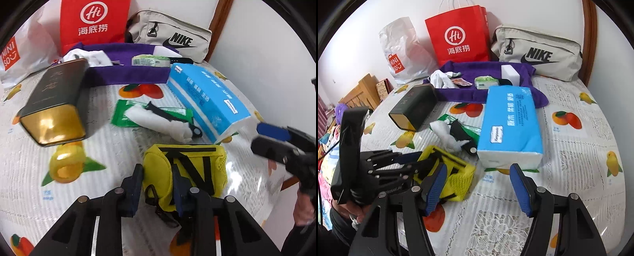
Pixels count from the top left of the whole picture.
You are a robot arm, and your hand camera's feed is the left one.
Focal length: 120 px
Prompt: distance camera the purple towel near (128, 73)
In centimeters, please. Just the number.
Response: 19.8

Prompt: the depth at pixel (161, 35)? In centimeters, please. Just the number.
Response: 30.5

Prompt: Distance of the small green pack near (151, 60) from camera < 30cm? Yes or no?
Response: yes

